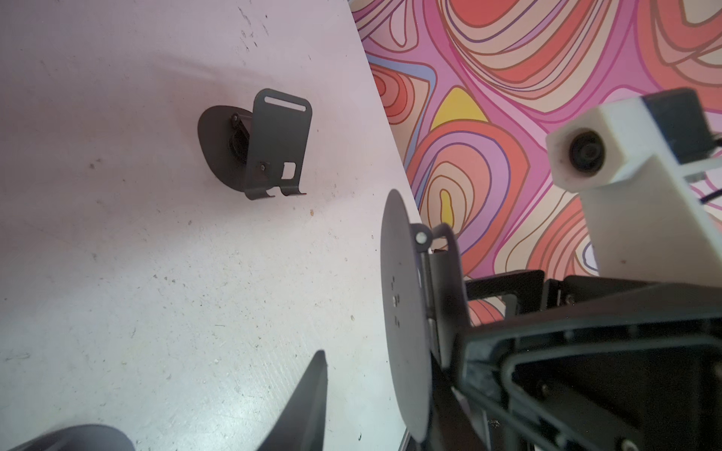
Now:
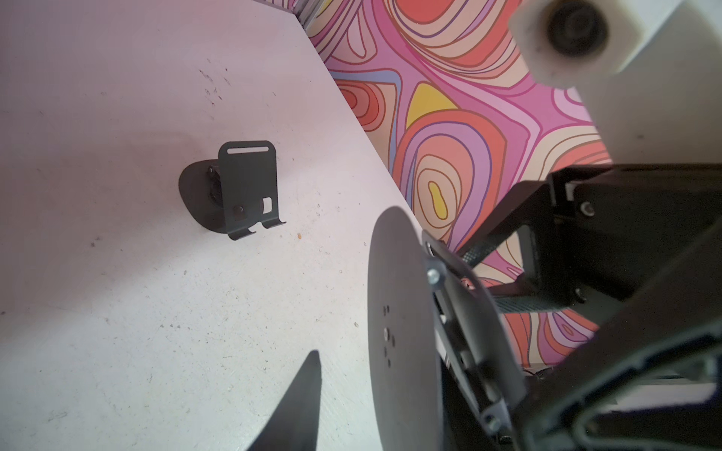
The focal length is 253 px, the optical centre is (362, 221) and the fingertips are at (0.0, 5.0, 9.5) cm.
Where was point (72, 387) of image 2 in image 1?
[40, 326]
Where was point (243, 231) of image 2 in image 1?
[260, 192]
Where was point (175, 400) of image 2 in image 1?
[156, 363]
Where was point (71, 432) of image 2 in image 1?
[31, 377]
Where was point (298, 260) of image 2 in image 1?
[306, 238]
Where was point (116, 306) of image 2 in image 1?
[108, 243]
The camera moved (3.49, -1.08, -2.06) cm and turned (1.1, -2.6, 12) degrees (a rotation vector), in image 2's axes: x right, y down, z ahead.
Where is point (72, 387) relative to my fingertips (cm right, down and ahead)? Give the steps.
Match in image 1: (40, 326)
Lens distortion: small
Without the rotation = (40, 326) rotated by (-1.1, 2.6, -12) degrees = (93, 387)
Shift in x = 93 − 72 = 21 px
Pixels from centre = 93 − 362 = -269 px
Depth = (focal length × move right − pixels from centre × move ahead) / shift = (253 × 3.49 − (-269) × (-2.06)) / 21 = (882.97 − 554.14) / 21 = 328.83 / 21 = 15.7 cm
Right of the camera ≈ -18.0 cm
Down from the camera ≈ 9.7 cm
From the fingertips = (right, down, depth) − fingertips = (-18.0, 9.7, 15.7) − (0.0, 5.0, 9.5) = (-18.0, 4.7, 6.2) cm
Is that point where the fingertips would close? no
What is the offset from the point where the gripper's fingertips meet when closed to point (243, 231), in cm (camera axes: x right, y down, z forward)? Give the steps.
Match in image 1: (260, 192)
Lens distortion: small
Without the rotation = (260, 192) rotated by (-1.1, 2.6, -12) degrees = (270, 218)
Shift in x = 270 − 243 = 27 px
Pixels from centre = 270 − 362 = -92 px
Depth = (focal length × move right − pixels from centre × move ahead) / shift = (253 × 3.49 − (-92) × (-2.06)) / 27 = (882.97 − 189.52) / 27 = 693.45 / 27 = 25.7 cm
Right of the camera = (x − centre x) × depth / focal length = (243 − 362) × 25.7 / 253 = -12.1 cm
Down from the camera = (y − centre y) × depth / focal length = (231 − 221) × 25.7 / 253 = 1.0 cm
From the fingertips = (right, down, depth) − fingertips = (-12.1, 1.0, 25.7) − (0.0, 5.0, 9.5) = (-12.1, -4.0, 16.2) cm
Is that point where the fingertips would close? no
